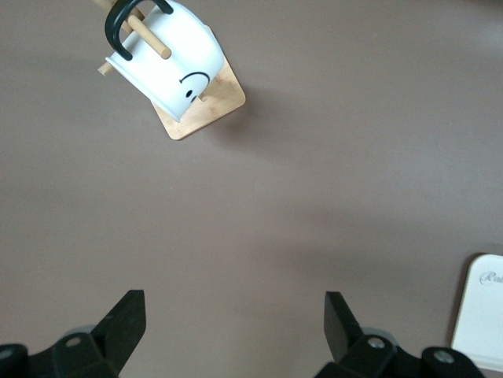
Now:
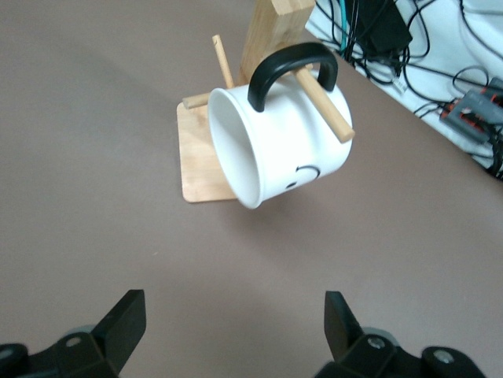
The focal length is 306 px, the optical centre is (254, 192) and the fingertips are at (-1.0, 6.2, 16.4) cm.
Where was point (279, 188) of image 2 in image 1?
[182, 101]
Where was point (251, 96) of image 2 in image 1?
[116, 51]
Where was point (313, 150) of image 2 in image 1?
[177, 64]
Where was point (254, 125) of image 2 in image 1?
[131, 71]
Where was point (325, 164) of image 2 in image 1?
[199, 66]
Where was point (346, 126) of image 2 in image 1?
[159, 48]
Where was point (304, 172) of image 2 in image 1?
[190, 80]
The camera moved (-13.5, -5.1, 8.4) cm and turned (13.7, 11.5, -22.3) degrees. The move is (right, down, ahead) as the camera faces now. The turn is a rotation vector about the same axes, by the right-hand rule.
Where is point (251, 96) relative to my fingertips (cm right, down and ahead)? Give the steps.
Match in image 1: (116, 51)
Lens distortion: small
With the camera's turn undone = (116, 51) rotated by (-13.7, -11.5, 22.3) degrees = (107, 70)
Parallax in x = 107 - 251 = -144 px
Pixels from centre = 107 - 254 = -147 px
Depth = (focal length * move right - pixels from centre * move ahead) / parallax = (306 * (-13.5) - (-147) * 8.4) / (-144) = (-4131 - (-1234.8)) / (-144) = -2896.2 / (-144) = 20.1 cm
Right of the camera = (x - centre x) * depth / focal length = (251 - 254) * 20.1 / 306 = -0.2 cm
Down from the camera = (y - centre y) * depth / focal length = (96 - 192) * 20.1 / 306 = -6.3 cm
From the fingertips = (right, down, depth) - fingertips = (-0.2, -6.3, 20.1) - (-1.0, 6.2, 16.4) = (0.8, -12.5, 3.7) cm
Between the fingers? no
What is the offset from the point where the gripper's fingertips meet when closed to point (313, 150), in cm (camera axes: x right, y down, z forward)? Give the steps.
Match in image 1: (177, 64)
Lens distortion: small
With the camera's turn undone = (177, 64) rotated by (-13.7, -11.5, 22.3) degrees = (159, 107)
Parallax in x = 159 - 313 = -154 px
Pixels from centre = 159 - 254 = -95 px
Depth = (focal length * move right - pixels from centre * move ahead) / parallax = (306 * (-13.5) - (-95) * 8.4) / (-154) = (-4131 - (-798)) / (-154) = -3333 / (-154) = 21.6 cm
Right of the camera = (x - centre x) * depth / focal length = (313 - 254) * 21.6 / 306 = 4.2 cm
Down from the camera = (y - centre y) * depth / focal length = (150 - 192) * 21.6 / 306 = -3.0 cm
From the fingertips = (right, down, depth) - fingertips = (4.2, -3.0, 21.6) - (-1.0, 6.2, 16.4) = (5.2, -9.2, 5.2) cm
Between the fingers? no
